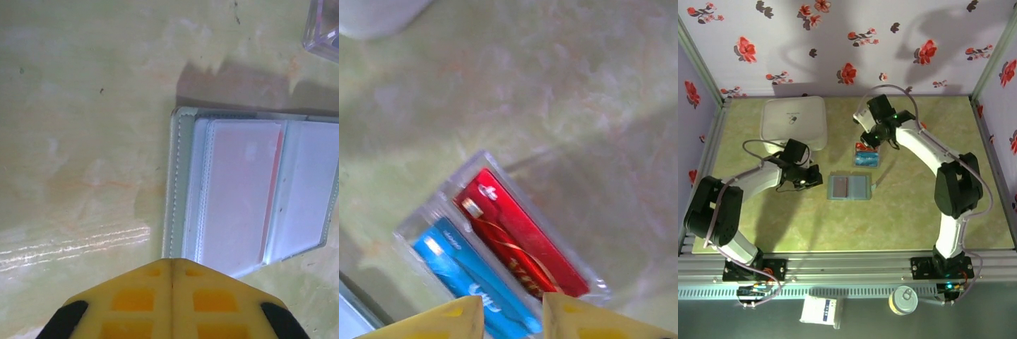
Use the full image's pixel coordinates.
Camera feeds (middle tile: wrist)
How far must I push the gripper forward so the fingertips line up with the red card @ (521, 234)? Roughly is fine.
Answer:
~3 inches
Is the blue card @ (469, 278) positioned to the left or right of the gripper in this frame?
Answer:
Left
